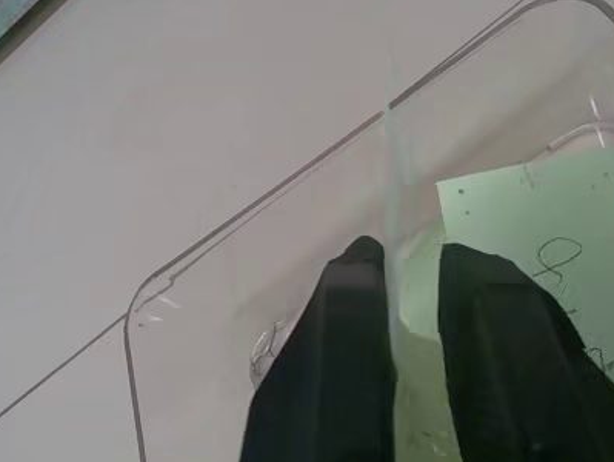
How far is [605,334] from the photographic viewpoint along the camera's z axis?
0.469 ft

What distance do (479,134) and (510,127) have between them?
0.40 inches

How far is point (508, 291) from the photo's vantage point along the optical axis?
76 mm

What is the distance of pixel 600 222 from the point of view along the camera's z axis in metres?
0.154

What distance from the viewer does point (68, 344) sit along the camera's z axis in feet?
0.892

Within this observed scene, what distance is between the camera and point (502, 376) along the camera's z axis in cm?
6.4

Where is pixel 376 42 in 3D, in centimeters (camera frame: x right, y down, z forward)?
(2.7, -7.4, 23.6)

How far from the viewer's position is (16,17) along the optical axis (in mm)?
423

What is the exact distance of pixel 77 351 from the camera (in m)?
0.267

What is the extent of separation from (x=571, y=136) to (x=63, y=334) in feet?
0.731

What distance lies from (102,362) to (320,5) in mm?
176

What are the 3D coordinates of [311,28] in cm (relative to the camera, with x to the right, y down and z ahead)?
(0.2, -8.8, 26.3)

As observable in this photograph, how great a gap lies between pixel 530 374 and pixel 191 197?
0.213m

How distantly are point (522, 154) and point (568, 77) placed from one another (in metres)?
0.029

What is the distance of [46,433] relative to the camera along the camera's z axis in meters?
0.258

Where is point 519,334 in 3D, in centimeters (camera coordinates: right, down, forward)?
(2.4, 1.2, 6.9)

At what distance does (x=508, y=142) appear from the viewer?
186 mm
